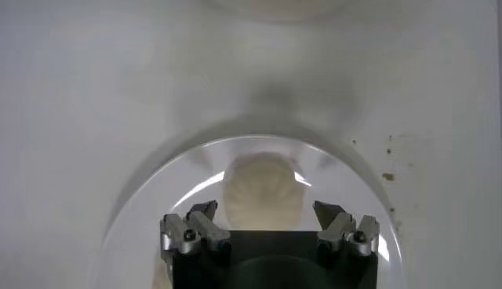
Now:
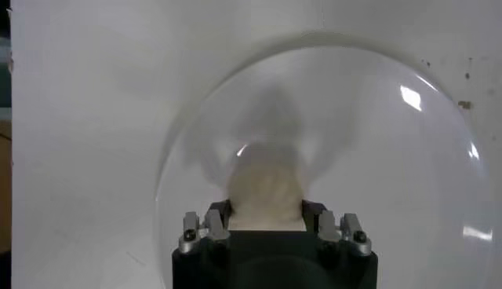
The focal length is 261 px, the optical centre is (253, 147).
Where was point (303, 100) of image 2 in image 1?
[239, 178]
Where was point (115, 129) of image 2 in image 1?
[68, 206]
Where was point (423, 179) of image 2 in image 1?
hidden
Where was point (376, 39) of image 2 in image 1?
[306, 121]
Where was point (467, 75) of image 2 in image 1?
[388, 150]
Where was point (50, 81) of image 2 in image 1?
[9, 163]
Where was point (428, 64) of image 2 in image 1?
[354, 141]
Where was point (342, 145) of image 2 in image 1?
[276, 217]
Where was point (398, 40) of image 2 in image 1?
[326, 121]
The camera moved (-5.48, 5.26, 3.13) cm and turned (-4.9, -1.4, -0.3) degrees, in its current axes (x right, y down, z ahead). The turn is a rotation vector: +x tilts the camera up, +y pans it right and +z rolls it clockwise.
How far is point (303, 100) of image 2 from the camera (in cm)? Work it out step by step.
In image 1: (239, 178)
Lens distortion: small
Corrected for the turn = (239, 178) rotated by (4.9, 1.4, 0.3) degrees = (245, 155)
Parallax in x = 245 - 303 = -58 px
Pixels from centre = 245 - 253 = -8 px
Depth = (focal length × move right - pixels from centre × move ahead) / parallax = (261 × (-5.48) - (-8) × 3.13) / (-58) = (-1430.28 - (-25.04)) / (-58) = -1405.24 / (-58) = 24.2 cm
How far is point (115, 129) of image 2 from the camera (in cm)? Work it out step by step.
In image 1: (68, 206)
Lens distortion: small
Corrected for the turn = (68, 206) rotated by (4.9, 1.4, 0.3) degrees = (80, 181)
Parallax in y = 181 - 129 = 52 px
Pixels from centre = 181 - 147 = 34 px
Depth = (focal length × move down - pixels from centre × move ahead) / parallax = (261 × 5.26 - 34 × 3.13) / 52 = (1372.86 - 106.42) / 52 = 1266.44 / 52 = 24.4 cm
